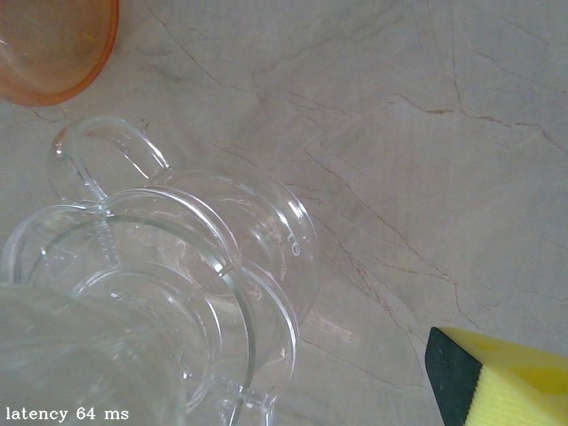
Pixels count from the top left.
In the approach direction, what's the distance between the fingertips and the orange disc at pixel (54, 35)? 15.1 centimeters
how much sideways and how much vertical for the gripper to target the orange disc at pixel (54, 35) left: 12.9 centimeters; up: 7.7 centimeters
